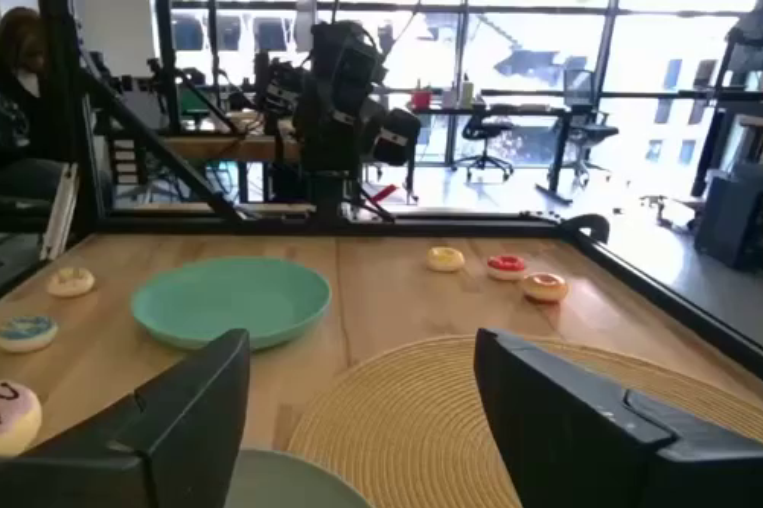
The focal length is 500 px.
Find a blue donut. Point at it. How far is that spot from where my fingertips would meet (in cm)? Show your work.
Where the fingertips would meet: pixel (375, 357), depth ≈ 10.9 cm
Blue donut: pixel (22, 327), depth ≈ 44.7 cm
Ahead = object depth - fingertip depth = 44.7 - 10.9 = 33.8 cm
Right of the fingertips ≈ -28.7 cm
Down from the fingertips ≈ 3.1 cm
Total distance = √(ahead² + right² + down²) = √(33.8² + (-28.7)² + 3.1²) = 44.4 cm
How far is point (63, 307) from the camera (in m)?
0.523
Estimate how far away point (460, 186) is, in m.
3.958
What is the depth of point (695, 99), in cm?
362.2
